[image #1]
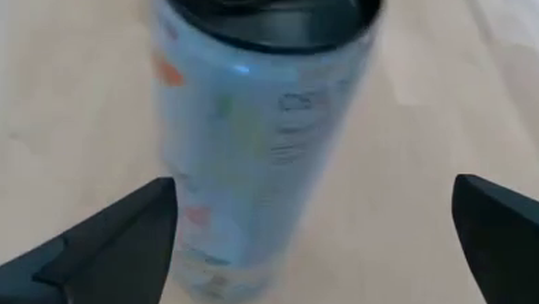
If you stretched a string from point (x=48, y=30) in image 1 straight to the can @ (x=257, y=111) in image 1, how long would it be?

9.6 in

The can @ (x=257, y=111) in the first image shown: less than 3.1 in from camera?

no

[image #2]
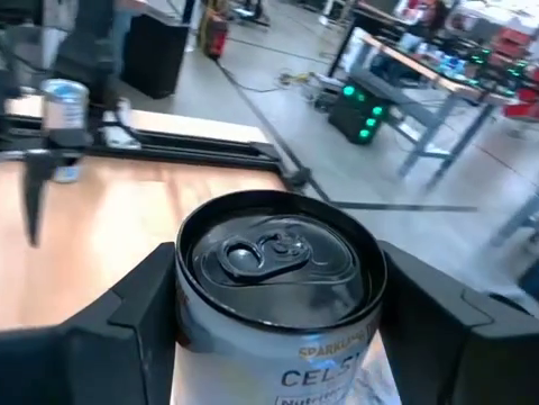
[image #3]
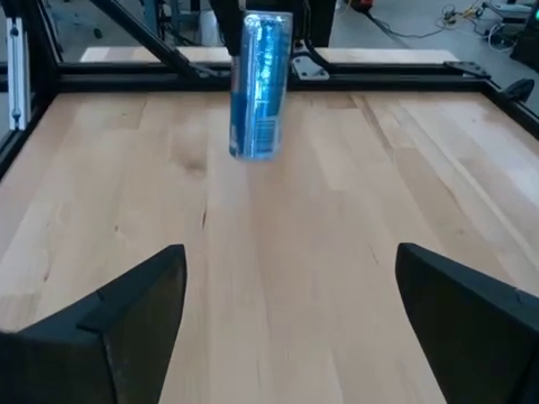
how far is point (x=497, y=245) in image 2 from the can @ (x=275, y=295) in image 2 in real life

125.2 in

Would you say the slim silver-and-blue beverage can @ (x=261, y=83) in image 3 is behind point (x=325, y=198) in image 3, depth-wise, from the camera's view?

no

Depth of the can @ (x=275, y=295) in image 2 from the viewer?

3.4 in

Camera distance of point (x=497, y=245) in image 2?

110.0 in

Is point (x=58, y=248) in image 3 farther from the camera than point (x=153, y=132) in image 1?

yes

